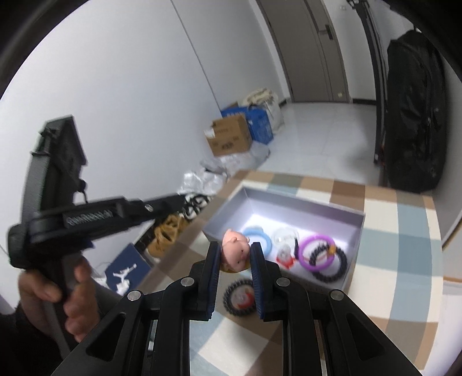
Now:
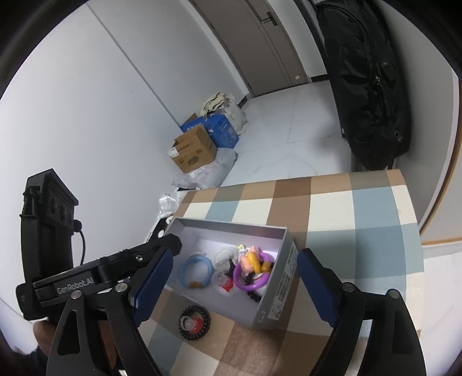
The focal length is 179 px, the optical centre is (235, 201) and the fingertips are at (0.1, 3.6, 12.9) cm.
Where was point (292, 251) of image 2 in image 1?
[358, 239]
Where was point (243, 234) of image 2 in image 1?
[316, 215]
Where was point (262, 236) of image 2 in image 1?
[338, 220]
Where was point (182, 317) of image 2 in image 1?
[229, 290]
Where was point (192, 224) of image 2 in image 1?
[258, 196]
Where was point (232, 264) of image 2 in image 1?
[296, 242]
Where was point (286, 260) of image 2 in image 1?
[354, 246]
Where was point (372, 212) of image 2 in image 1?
[410, 224]
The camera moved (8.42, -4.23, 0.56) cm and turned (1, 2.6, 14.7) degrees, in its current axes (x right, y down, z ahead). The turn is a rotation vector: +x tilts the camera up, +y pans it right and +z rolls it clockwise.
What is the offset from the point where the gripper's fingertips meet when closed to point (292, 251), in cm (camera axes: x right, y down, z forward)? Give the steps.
Same point in image 1: (358, 239)
Lens distortion: too large to triangulate
Estimated depth ~ 16.6 cm
Right of the camera ~ 5.6 cm
Down from the camera ~ 5.0 cm
Offset = (right, down, depth) - fingertips = (5.6, 5.0, 16.6) - (0.1, 3.6, 12.9) = (5.5, 1.4, 3.7) cm
Would the fingertips close on that exact spot? no
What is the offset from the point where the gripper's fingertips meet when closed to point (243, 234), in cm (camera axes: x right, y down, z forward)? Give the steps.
Same point in image 1: (316, 215)
Lens distortion: too large to triangulate
Estimated depth ~ 20.7 cm
Right of the camera = (x - centre x) * depth / focal length = (243 - 235) * 20.7 / 179 = 0.9 cm
Down from the camera = (y - centre y) * depth / focal length = (234 - 201) * 20.7 / 179 = 3.8 cm
Offset = (right, down, depth) - fingertips = (0.9, 3.8, 20.7) - (0.1, 3.6, 12.9) = (0.8, 0.2, 7.8) cm
Would the fingertips close on that exact spot? no
